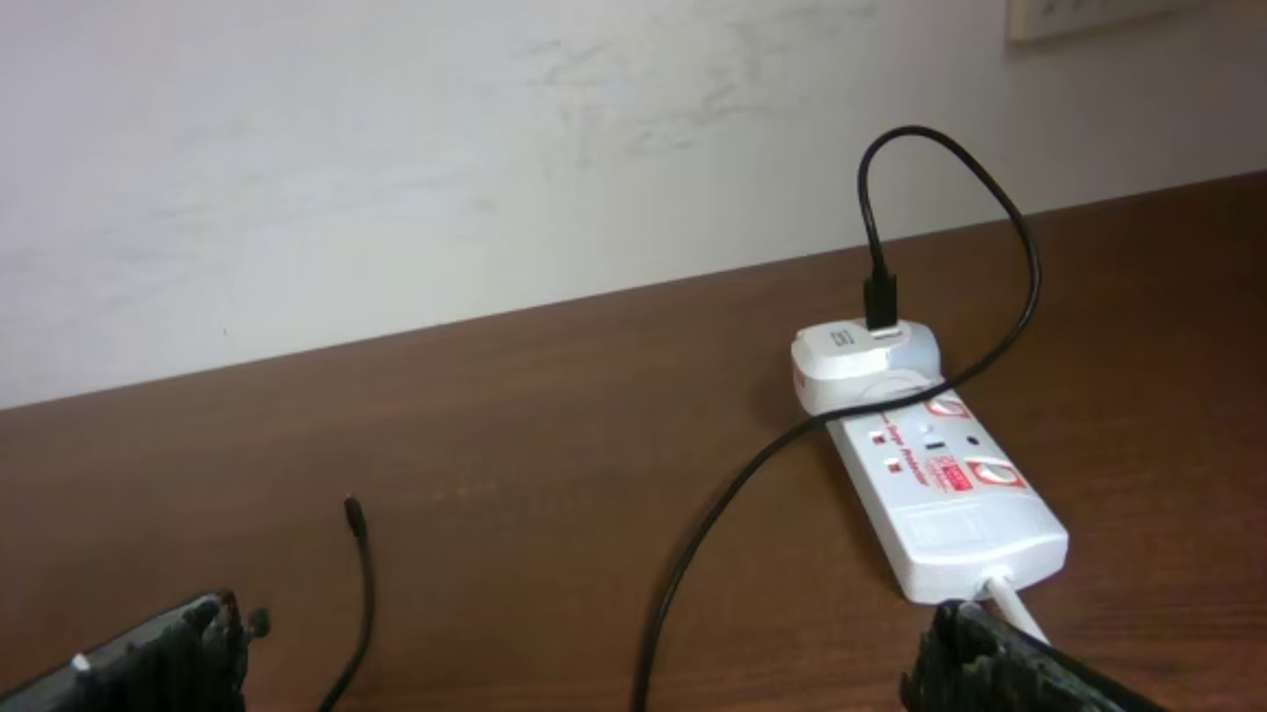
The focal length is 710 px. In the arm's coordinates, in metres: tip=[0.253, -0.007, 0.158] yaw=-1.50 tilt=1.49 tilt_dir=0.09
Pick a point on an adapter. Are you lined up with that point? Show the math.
Adapter: pixel (974, 537)
Where the gripper would land if lowered vertically: below the picture
Gap right in the picture ≈ 0.124 m
Gap up in the picture ≈ 0.149 m
Picture right, in the arm's axes = (cos(yaw), sin(yaw)) = (cos(-1.50), sin(-1.50)) = (0.071, -0.997)
Picture up, in the arm's axes = (-sin(yaw), cos(yaw)) = (0.997, 0.071)
Move = gap right · picture right + gap up · picture up = 0.124 · (0.071, -0.997) + 0.149 · (0.997, 0.071) = (0.157, -0.113) m
New position = tip + move = (0.253, -0.007) + (0.157, -0.113) = (0.410, -0.120) m
Distance to move = √(0.157² + (-0.113)²) = 0.193 m
Lined up (within 0.02 m)? 0.193 ≥ 0.02, so no
